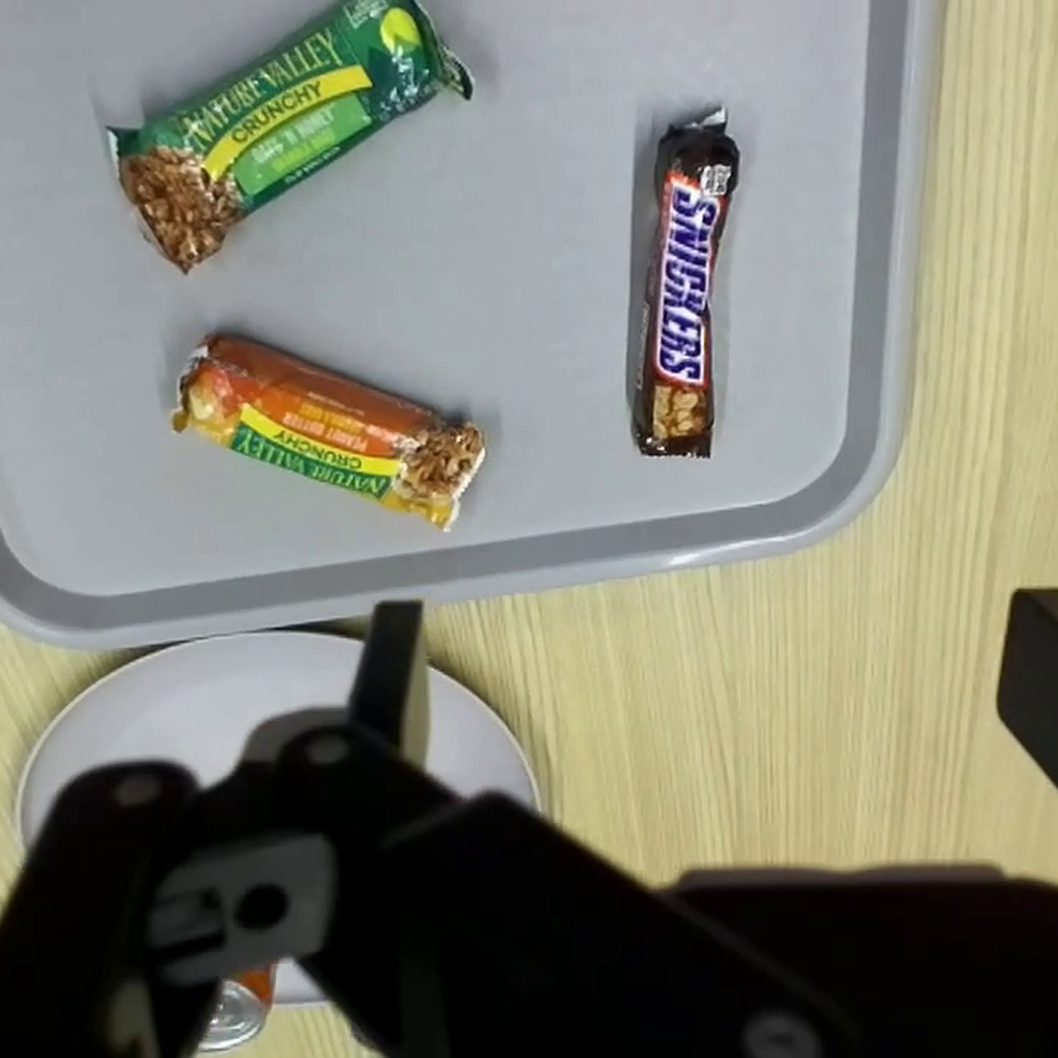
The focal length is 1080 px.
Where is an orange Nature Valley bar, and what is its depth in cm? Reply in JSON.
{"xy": [328, 432], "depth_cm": 42.8}
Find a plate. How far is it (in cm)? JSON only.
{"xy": [475, 735], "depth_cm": 54.4}
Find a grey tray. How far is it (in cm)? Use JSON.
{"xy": [534, 237], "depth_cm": 42.6}
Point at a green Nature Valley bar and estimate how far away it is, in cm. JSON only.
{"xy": [291, 124], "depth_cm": 37.3}
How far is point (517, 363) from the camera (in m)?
0.451
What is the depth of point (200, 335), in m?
0.434
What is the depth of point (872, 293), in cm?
44.2
